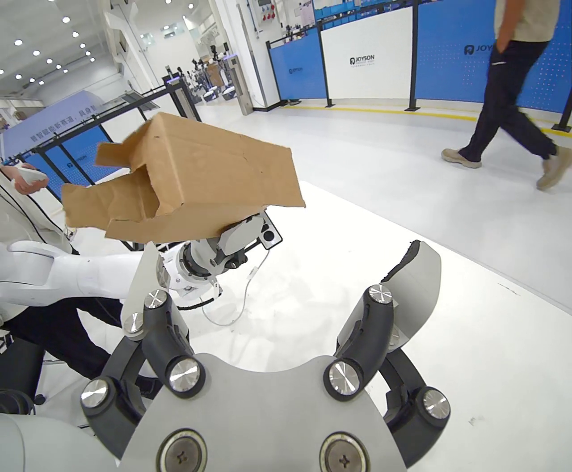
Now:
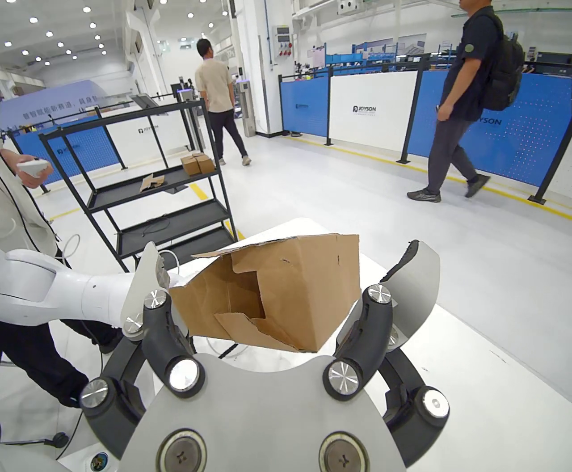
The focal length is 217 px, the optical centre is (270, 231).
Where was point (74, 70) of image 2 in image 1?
[68, 83]
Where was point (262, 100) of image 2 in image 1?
[254, 74]
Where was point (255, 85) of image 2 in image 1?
[243, 58]
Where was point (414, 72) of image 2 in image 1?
[409, 8]
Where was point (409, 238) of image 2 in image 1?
[424, 189]
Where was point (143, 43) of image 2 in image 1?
[127, 40]
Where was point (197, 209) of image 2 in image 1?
hidden
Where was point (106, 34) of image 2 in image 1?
[90, 40]
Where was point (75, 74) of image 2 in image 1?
[69, 88]
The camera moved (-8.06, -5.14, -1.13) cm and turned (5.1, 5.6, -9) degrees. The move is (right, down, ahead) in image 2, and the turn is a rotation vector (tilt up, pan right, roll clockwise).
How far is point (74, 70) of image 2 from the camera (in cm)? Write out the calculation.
Match in image 1: (68, 83)
Lens distortion: too large to triangulate
Depth ≈ 420.8 cm
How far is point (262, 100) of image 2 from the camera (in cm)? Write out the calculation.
Match in image 1: (254, 74)
Lens distortion: too large to triangulate
Depth ≈ 395.3 cm
